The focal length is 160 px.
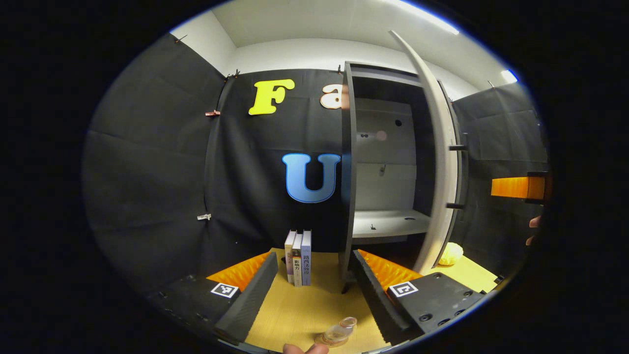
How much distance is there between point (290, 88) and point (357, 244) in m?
1.103

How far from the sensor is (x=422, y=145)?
58.1 cm

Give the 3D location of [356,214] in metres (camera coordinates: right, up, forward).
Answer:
(0.180, -0.172, 0.628)

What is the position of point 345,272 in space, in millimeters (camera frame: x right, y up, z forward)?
(103, -348, 424)

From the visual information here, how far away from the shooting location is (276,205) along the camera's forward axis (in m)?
0.867

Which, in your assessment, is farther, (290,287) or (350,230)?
(290,287)

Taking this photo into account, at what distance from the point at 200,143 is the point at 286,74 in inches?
30.11

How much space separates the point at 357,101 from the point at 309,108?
31.4 cm

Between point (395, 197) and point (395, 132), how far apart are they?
14.15 inches

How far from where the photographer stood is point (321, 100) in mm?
870

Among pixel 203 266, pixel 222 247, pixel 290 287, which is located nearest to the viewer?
pixel 290 287

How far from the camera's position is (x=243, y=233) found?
0.871 m

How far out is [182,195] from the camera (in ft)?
1.983

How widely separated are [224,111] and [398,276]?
116.9 cm

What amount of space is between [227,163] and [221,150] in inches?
4.44

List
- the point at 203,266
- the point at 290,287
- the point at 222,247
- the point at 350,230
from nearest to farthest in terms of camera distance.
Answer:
the point at 350,230 → the point at 290,287 → the point at 203,266 → the point at 222,247

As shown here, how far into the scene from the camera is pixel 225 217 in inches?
33.47

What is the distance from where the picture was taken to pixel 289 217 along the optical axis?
2.856 ft

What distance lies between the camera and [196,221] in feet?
2.265

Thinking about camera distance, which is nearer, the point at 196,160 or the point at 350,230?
the point at 350,230

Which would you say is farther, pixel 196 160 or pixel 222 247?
pixel 222 247

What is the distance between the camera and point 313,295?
45.8 centimetres

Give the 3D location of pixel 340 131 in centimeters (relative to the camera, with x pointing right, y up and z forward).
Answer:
(15.5, 31.4, 86.8)
